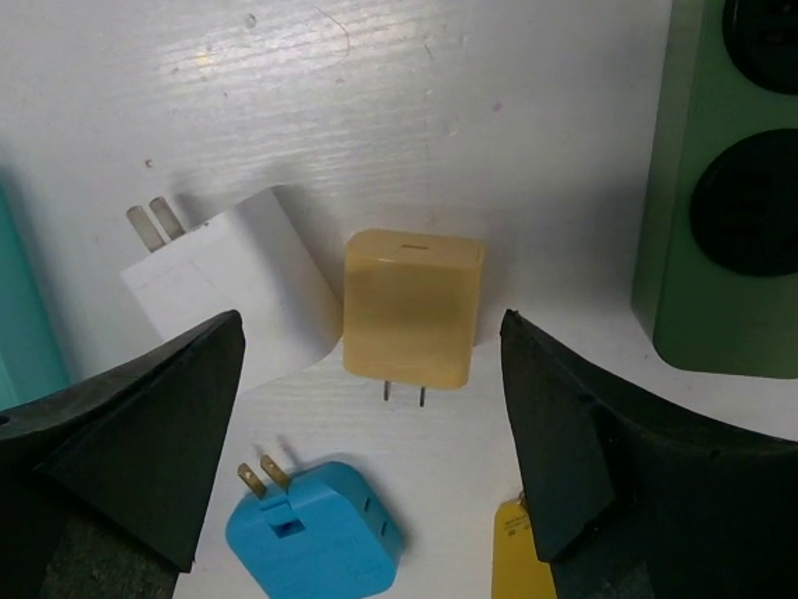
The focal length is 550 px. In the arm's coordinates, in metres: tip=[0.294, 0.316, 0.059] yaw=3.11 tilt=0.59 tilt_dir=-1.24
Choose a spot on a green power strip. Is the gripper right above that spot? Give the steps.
Green power strip: at (731, 266)
Where the gripper would land: (385, 303)
Error right in the image ~ 0.091 m
Error up in the image ~ 0.020 m
Image right, in the arm's axes = (cos(yaw), sin(yaw)) = (cos(3.11), sin(3.11)) = (-1.000, 0.032)
Image up, in the arm's axes = (-sin(yaw), cos(yaw)) = (-0.032, -1.000)
Move = error right * image right + error up * image up = 0.091 * (-1.000, 0.032) + 0.020 * (-0.032, -1.000) = (-0.092, -0.017) m
Goal = tip + move = (0.294, 0.316) + (-0.092, -0.017) = (0.202, 0.299) m
Length of the move = sqrt((-0.092)**2 + (-0.017)**2) = 0.094 m
Lined up (within 0.02 m)? 0.094 >= 0.02, so no
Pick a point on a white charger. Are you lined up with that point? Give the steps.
White charger: at (245, 262)
Where the gripper would land: (385, 303)
Error right in the image ~ -0.042 m
Error up in the image ~ 0.012 m
Image right, in the arm's axes = (cos(yaw), sin(yaw)) = (cos(3.11), sin(3.11)) = (-1.000, 0.032)
Image up, in the arm's axes = (-sin(yaw), cos(yaw)) = (-0.032, -1.000)
Move = error right * image right + error up * image up = -0.042 * (-1.000, 0.032) + 0.012 * (-0.032, -1.000) = (0.042, -0.013) m
Goal = tip + move = (0.294, 0.316) + (0.042, -0.013) = (0.336, 0.303) m
Length of the move = sqrt(0.042**2 + (-0.013)**2) = 0.044 m
Lined up (within 0.02 m)? 0.044 >= 0.02, so no
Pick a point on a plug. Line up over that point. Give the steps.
Plug: at (314, 535)
Where the gripper would land: (385, 303)
Error right in the image ~ -0.033 m
Error up in the image ~ -0.109 m
Image right, in the arm's axes = (cos(yaw), sin(yaw)) = (cos(3.11), sin(3.11)) = (-1.000, 0.032)
Image up, in the arm's axes = (-sin(yaw), cos(yaw)) = (-0.032, -1.000)
Move = error right * image right + error up * image up = -0.033 * (-1.000, 0.032) + (-0.109) * (-0.032, -1.000) = (0.036, 0.108) m
Goal = tip + move = (0.294, 0.316) + (0.036, 0.108) = (0.330, 0.424) m
Length of the move = sqrt(0.036**2 + 0.108**2) = 0.114 m
Already lined up (within 0.02 m)? 0.114 >= 0.02, so no
